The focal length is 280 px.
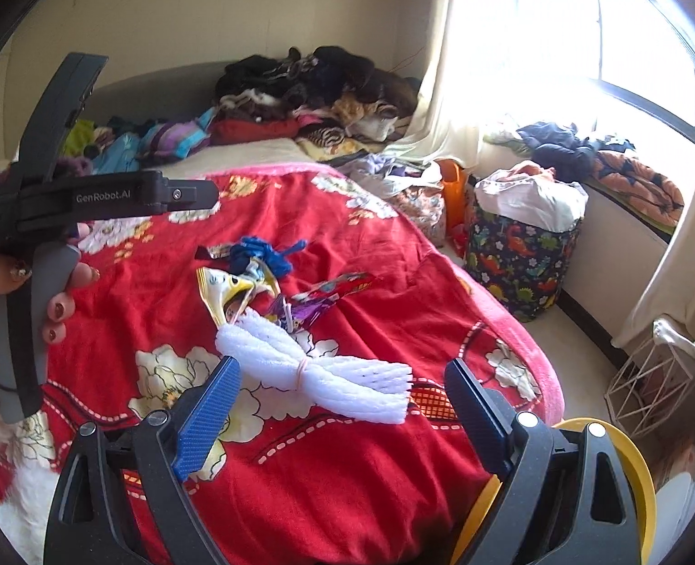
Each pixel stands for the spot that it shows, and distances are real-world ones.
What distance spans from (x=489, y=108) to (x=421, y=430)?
1956mm

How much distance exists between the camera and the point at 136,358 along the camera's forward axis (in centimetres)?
18.4

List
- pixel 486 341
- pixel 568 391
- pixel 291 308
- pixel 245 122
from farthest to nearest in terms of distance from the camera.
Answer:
pixel 245 122 → pixel 568 391 → pixel 486 341 → pixel 291 308

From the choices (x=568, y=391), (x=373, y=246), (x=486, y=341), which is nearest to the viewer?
(x=486, y=341)

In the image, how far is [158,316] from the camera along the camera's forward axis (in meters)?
0.235

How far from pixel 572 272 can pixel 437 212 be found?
2.628 feet

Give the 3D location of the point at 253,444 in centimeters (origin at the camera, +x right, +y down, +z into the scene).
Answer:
(-6.7, 11.6, 16.6)

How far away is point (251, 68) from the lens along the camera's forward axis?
4.352 feet

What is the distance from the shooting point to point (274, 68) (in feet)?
4.556

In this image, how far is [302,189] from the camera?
0.576 m

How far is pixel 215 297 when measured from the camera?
0.724ft

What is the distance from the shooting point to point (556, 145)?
0.983m

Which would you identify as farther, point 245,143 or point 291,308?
point 245,143

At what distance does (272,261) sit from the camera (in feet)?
0.992

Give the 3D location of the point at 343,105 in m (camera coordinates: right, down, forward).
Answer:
(-0.020, -1.055, 1.423)

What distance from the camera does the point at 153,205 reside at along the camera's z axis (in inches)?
4.09

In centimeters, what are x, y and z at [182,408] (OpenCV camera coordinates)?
(-5.6, 4.3, 7.5)

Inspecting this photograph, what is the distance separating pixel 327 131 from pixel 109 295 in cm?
156.1

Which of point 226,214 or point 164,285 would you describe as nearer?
point 164,285

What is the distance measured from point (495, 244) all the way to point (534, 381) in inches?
37.54

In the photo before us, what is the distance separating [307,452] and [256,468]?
3.9cm

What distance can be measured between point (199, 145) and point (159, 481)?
1.442m

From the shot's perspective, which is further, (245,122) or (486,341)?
(245,122)
